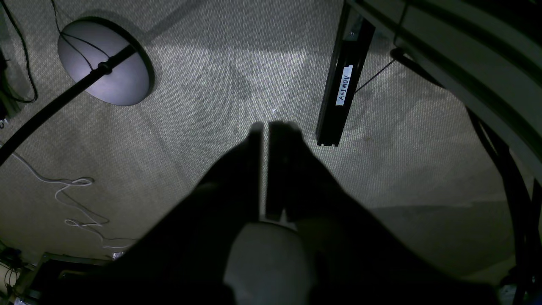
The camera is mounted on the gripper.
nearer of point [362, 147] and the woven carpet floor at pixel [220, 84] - the woven carpet floor at pixel [220, 84]
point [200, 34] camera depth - 47.4 centimetres
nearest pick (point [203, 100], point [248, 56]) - point [248, 56]
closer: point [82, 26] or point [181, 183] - point [82, 26]
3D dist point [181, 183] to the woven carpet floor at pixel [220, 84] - 39.2 centimetres
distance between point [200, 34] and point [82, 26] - 24.3 centimetres
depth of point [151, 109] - 60.3 centimetres
